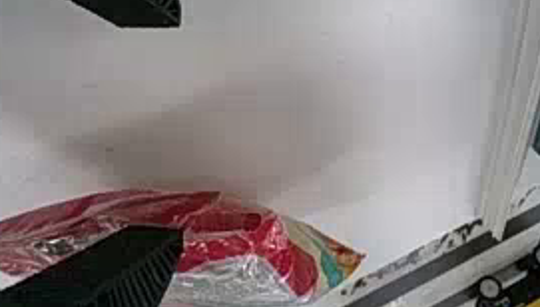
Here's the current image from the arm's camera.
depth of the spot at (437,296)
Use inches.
125.8 in or so.
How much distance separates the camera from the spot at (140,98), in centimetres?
The depth is 29.0 cm.
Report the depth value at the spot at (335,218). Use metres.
Around 0.467 m.
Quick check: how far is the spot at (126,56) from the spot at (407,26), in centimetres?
My estimate is 19.6 cm.
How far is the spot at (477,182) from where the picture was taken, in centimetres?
Somewhere near 51.4 cm.
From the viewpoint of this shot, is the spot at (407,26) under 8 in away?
No.
